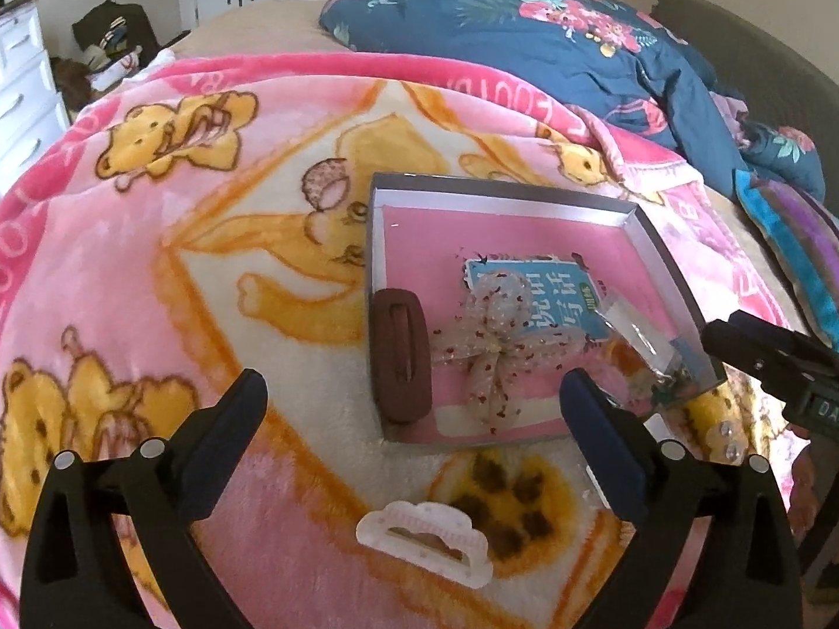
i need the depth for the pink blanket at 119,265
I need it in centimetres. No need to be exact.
Looks like 23 cm.
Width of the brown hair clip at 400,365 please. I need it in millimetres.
About 38 mm, judging by the image.
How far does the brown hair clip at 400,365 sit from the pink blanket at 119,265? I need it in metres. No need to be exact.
Roughly 0.25 m.
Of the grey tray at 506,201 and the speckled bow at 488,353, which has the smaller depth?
The nearer one is the speckled bow.
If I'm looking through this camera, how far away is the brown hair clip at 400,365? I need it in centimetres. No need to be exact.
Depth: 21 cm.
